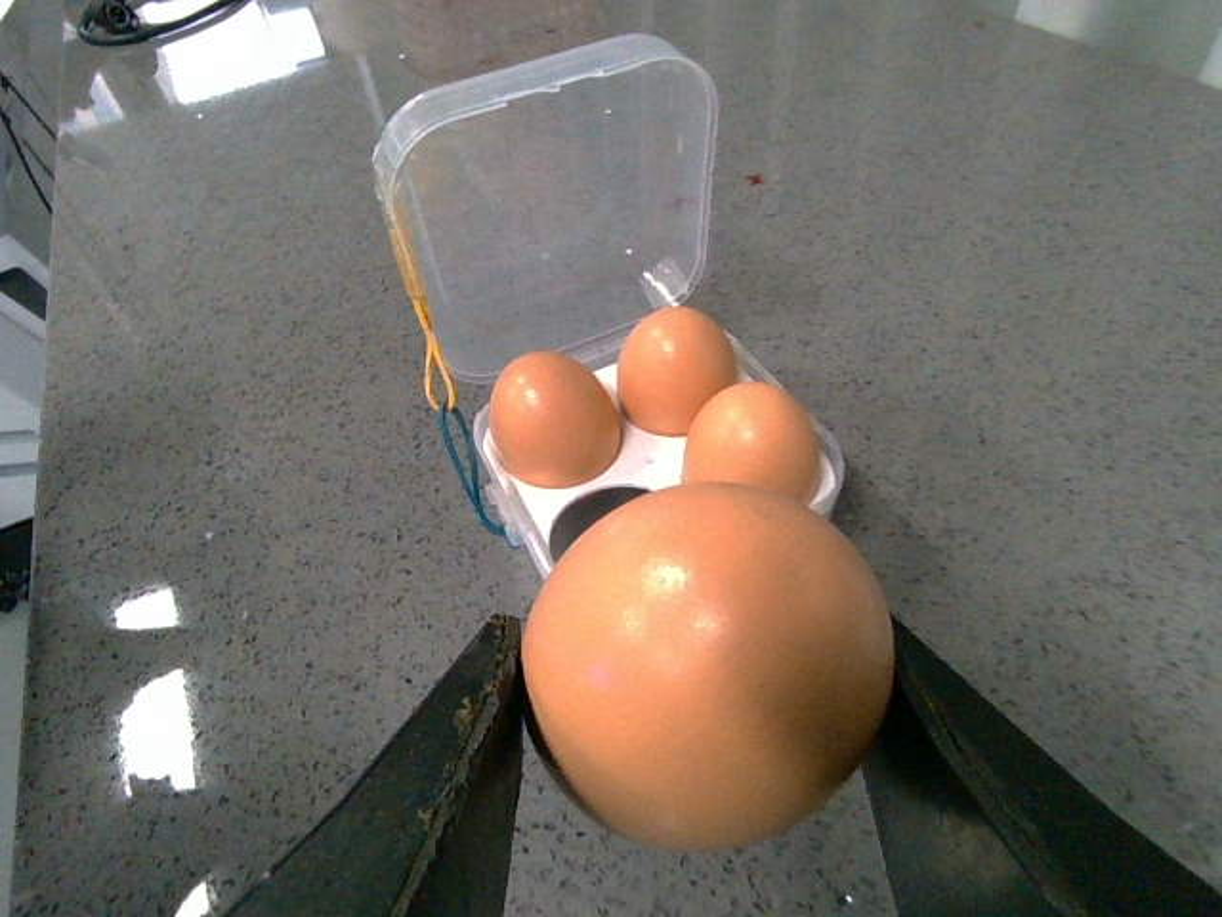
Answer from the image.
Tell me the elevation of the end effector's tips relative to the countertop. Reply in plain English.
The drop is 4.7 inches.

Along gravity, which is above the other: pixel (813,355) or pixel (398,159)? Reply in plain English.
It's pixel (398,159).

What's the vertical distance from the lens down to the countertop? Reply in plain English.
It's 8.2 inches up.

